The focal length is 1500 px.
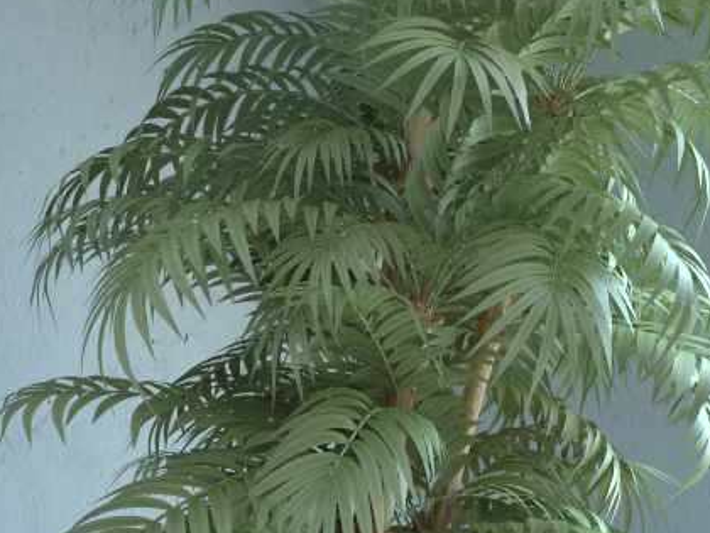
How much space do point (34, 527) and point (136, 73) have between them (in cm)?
83

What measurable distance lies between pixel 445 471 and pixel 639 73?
0.49 m

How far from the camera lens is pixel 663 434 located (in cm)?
272

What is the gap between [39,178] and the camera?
2.58 metres

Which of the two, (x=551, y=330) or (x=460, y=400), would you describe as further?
(x=460, y=400)

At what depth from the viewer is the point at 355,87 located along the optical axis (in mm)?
1740

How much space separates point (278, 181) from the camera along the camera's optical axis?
1568 mm

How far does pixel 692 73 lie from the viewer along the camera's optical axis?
1.47 meters

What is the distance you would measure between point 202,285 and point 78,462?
128 cm

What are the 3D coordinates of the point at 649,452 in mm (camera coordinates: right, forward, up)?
(536, 2768, -341)

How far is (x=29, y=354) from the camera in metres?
2.58

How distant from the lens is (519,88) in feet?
4.39

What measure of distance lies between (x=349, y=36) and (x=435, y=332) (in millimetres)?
509

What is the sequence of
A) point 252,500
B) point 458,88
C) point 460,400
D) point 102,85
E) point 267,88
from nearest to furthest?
point 458,88 → point 252,500 → point 460,400 → point 267,88 → point 102,85

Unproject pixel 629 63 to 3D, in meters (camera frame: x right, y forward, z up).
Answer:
(0.43, 2.42, 0.31)

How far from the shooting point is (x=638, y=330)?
151cm

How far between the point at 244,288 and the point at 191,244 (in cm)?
50

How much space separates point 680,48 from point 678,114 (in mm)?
380

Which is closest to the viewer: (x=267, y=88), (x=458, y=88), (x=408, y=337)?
(x=458, y=88)

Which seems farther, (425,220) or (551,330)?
(425,220)

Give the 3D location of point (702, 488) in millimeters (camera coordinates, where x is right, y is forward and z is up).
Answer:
(617, 2707, -396)

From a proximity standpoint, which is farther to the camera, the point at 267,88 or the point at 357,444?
the point at 267,88

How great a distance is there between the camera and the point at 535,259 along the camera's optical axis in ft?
5.24
